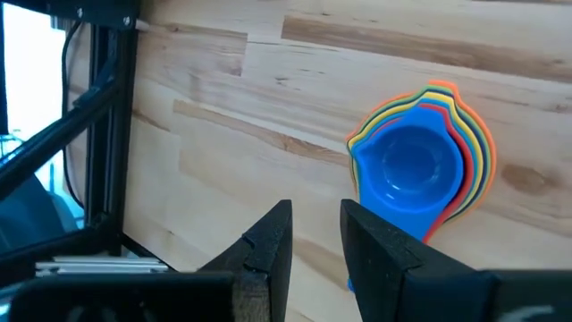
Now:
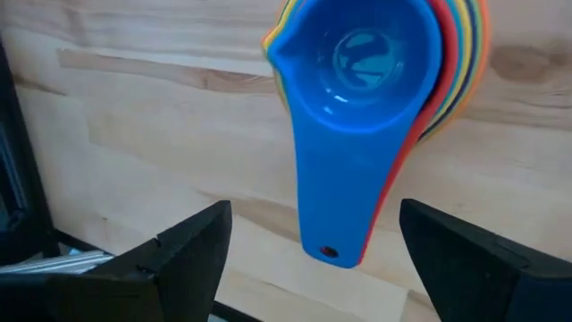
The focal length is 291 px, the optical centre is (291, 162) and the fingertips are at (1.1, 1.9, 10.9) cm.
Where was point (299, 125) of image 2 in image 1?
[366, 200]
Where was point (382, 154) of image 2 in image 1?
[418, 229]
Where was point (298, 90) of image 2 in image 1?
[369, 179]
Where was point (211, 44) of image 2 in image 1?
[296, 120]
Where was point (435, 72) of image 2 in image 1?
[458, 185]
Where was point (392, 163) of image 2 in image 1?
[425, 236]
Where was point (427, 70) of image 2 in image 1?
[453, 182]
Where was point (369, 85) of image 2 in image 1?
[415, 183]
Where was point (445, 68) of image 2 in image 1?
[464, 182]
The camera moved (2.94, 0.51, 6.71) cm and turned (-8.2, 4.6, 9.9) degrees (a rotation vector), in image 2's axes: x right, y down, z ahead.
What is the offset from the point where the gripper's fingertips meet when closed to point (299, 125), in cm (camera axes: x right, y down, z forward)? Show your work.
Match in image 1: (366, 200)
Lens distortion: small
Without the rotation = (366, 200) rotated by (8.2, -4.6, -9.9) degrees = (343, 147)
Shift in x = 343 - 299 = 44 px
Pixels from centre = 343 - 291 = 52 px
Depth = (focal length × move right - pixels from centre × move ahead) / shift = (291 × 2.94 - 52 × 6.71) / 44 = (855.54 - 348.92) / 44 = 506.62 / 44 = 11.5 cm
Right of the camera = (x - centre x) × depth / focal length = (299 - 291) × 11.5 / 291 = 0.3 cm
Down from the camera = (y - centre y) × depth / focal length = (125 - 162) × 11.5 / 291 = -1.5 cm
Offset = (right, down, depth) - fingertips = (0.3, -1.5, 11.5) - (1.1, 1.9, 10.9) = (-0.8, -3.4, 0.6) cm
Between the fingers? no
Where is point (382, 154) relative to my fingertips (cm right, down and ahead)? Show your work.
Match in image 1: (418, 229)
Lens distortion: small, but there's too little parallax to triangulate reliably
Depth by eye ≈ 11.2 cm
Right of the camera = (x - centre x) × depth / focal length = (382 - 291) × 11.2 / 291 = 3.5 cm
Down from the camera = (y - centre y) × depth / focal length = (154 - 162) × 11.2 / 291 = -0.3 cm
Offset = (right, down, depth) - fingertips = (3.5, -0.3, 11.2) - (1.1, 1.9, 10.9) = (2.4, -2.2, 0.3) cm
Between the fingers? no
